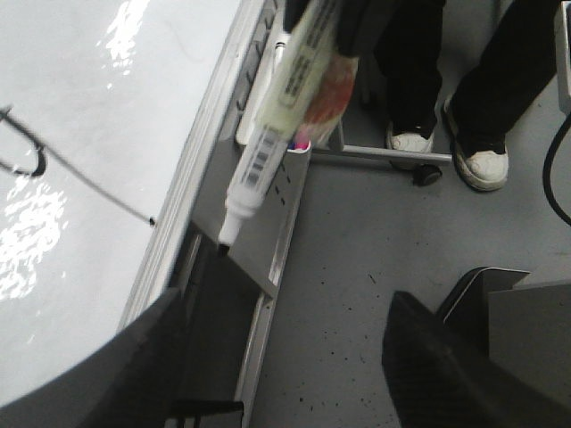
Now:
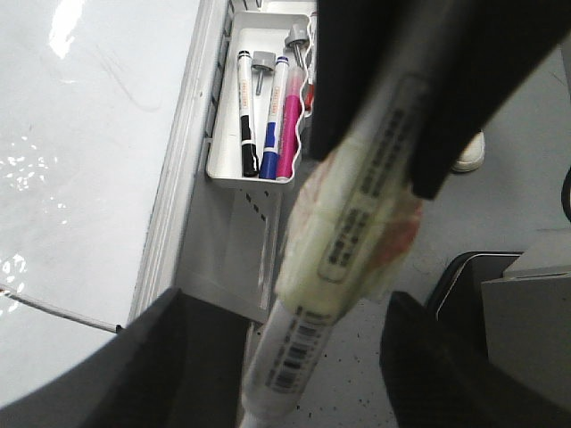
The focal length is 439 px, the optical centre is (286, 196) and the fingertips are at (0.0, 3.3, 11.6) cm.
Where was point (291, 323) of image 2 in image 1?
[260, 136]
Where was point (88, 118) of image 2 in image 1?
[149, 58]
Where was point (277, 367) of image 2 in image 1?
[248, 169]
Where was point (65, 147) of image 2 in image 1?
[130, 76]
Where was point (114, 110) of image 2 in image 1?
[169, 56]
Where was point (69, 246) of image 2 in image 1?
[123, 148]
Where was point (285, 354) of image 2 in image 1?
[253, 160]
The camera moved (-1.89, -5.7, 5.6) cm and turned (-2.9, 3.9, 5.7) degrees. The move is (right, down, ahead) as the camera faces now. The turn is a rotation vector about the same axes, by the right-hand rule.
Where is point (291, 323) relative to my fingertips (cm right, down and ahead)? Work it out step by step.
Match in image 1: (260, 136)
Lens distortion: small
With the camera's turn undone = (260, 136) rotated by (2.9, -3.9, -5.7) degrees = (222, 117)
Parallax in y = 117 - 323 = -206 px
Pixels from centre = 117 - 196 = -79 px
Depth = (focal length * move down - pixels from centre * move ahead) / parallax = (439 * (-5.7) - (-79) * 5.6) / (-206) = (-2502.3 - (-442.4)) / (-206) = -2059.9 / (-206) = 10.0 cm
Right of the camera = (x - centre x) * depth / focal length = (291 - 286) * 10.0 / 439 = 0.1 cm
Down from the camera = (y - centre y) * depth / focal length = (323 - 196) * 10.0 / 439 = 2.9 cm
From the fingertips = (right, down, depth) - fingertips = (0.1, 2.9, 10.0) - (0.0, 3.3, 11.6) = (0.1, -0.4, -1.6) cm
If I closed now, would that point be between the fingertips? yes
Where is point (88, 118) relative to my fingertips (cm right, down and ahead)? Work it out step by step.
Match in image 1: (149, 58)
Lens distortion: small
With the camera's turn undone = (149, 58) rotated by (2.9, -3.9, -5.7) degrees = (98, 46)
Parallax in y = 46 - 118 = -72 px
Pixels from centre = 46 - 196 = -150 px
Depth = (focal length * move down - pixels from centre * move ahead) / parallax = (439 * (-5.7) - (-150) * 5.6) / (-72) = (-2502.3 - (-840)) / (-72) = -1662.3 / (-72) = 23.1 cm
Right of the camera = (x - centre x) * depth / focal length = (88 - 286) * 23.1 / 439 = -10.4 cm
Down from the camera = (y - centre y) * depth / focal length = (118 - 196) * 23.1 / 439 = -4.1 cm
From the fingertips = (right, down, depth) - fingertips = (-10.4, -4.1, 23.1) - (0.0, 3.3, 11.6) = (-10.4, -7.4, 11.5) cm
If I closed now, would that point be between the fingertips? no
